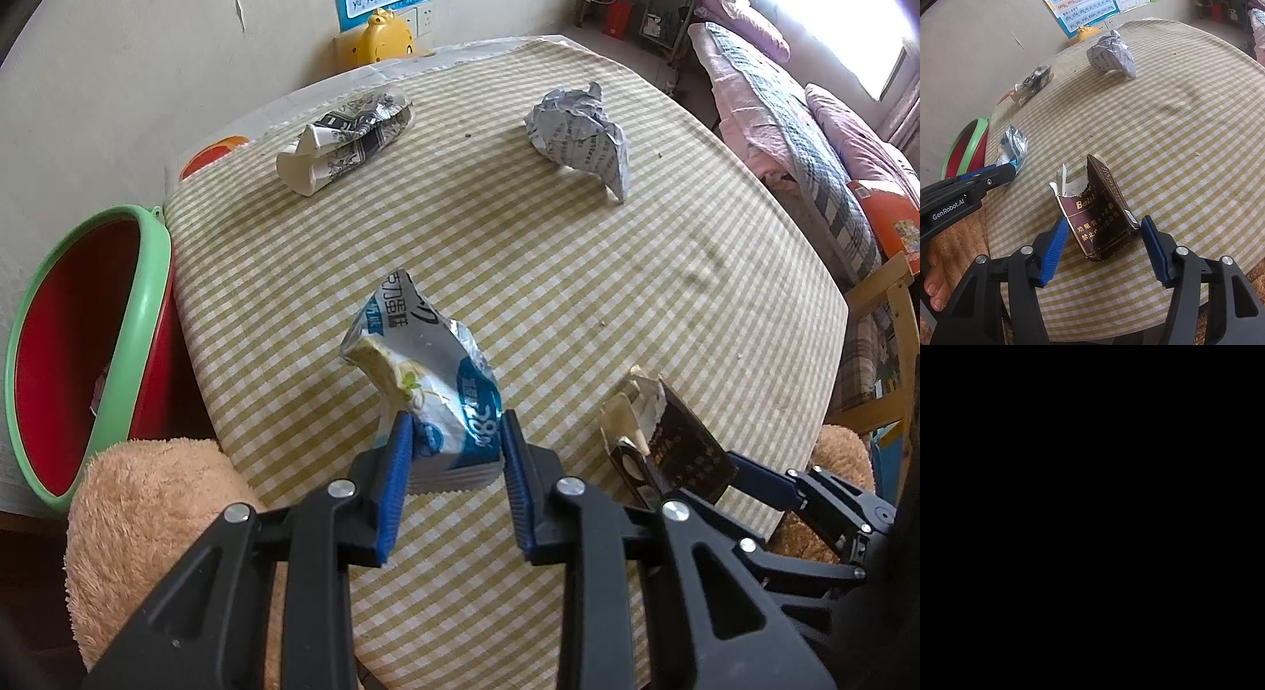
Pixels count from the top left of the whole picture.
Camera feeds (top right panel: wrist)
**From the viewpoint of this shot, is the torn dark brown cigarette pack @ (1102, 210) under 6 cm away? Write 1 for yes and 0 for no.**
0

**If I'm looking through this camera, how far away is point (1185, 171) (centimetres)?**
12.4 cm

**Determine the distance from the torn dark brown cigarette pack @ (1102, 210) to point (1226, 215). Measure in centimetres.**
10.4 cm

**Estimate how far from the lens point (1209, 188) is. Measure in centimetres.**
11.0 cm

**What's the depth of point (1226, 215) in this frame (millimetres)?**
95 mm

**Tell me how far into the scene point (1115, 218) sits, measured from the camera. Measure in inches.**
4.5 in

